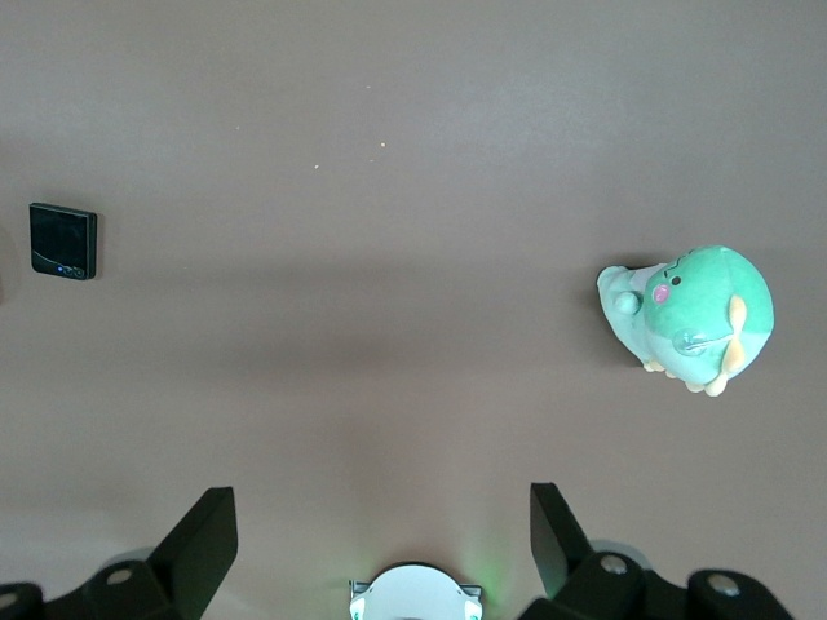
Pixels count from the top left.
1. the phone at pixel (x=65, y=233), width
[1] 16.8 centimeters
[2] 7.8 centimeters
[2] 7.8 centimeters
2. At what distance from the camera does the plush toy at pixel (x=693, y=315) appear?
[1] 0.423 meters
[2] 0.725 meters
[1] 0.423 meters
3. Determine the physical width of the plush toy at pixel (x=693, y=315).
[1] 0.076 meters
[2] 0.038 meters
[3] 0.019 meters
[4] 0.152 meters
[4] 0.152 meters
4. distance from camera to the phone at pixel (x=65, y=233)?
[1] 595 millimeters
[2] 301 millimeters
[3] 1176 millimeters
[1] 595 millimeters
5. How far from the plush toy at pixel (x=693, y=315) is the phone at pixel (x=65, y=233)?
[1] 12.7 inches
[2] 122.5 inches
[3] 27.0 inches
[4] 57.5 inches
[3] 27.0 inches
